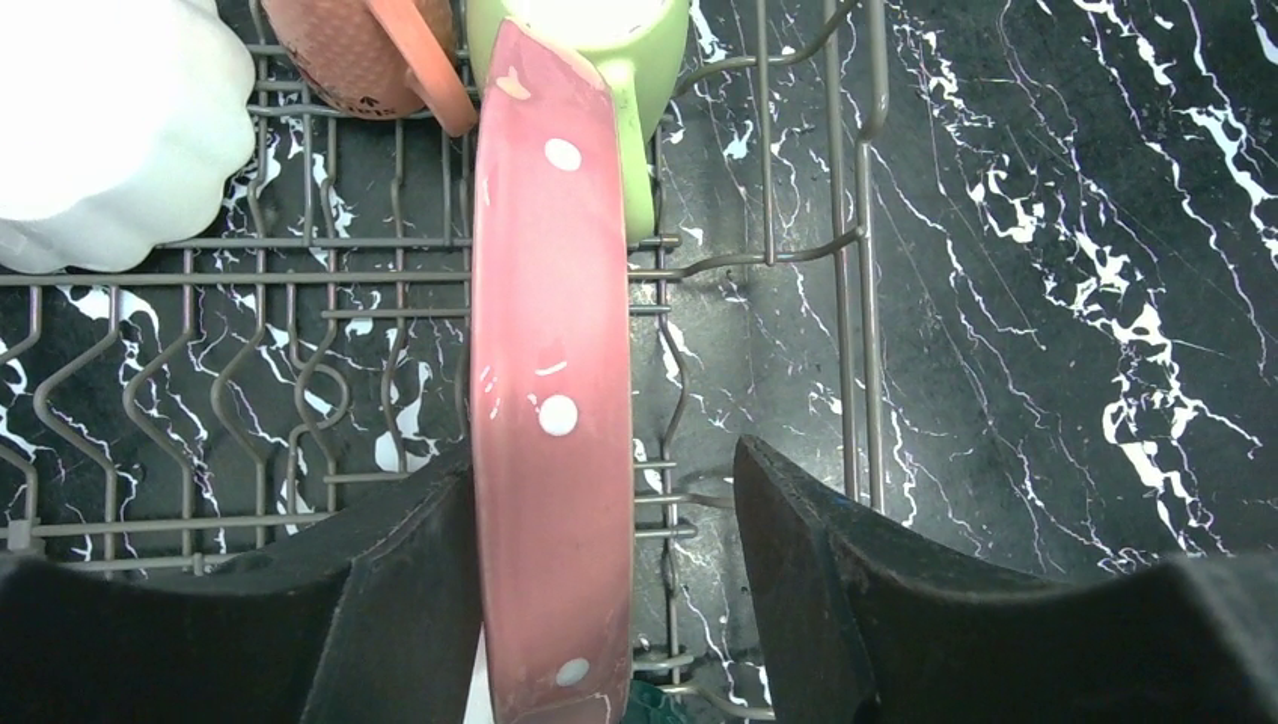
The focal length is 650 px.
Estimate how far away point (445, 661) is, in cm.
10.3
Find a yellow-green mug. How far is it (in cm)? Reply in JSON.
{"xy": [627, 33], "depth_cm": 19.0}
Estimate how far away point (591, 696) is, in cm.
11.5
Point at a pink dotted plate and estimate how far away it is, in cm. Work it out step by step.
Position in the image: (552, 300)
Edges: (471, 373), (629, 370)
Size in pixels = sqrt((629 - 471)^2 + (373 - 370)^2) = 158 px
Physical size ≈ 2.5 cm
Depth = focal length * physical size / size in pixels = 650 * 2.5 / 158 = 10.3 cm
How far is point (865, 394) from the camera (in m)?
0.31
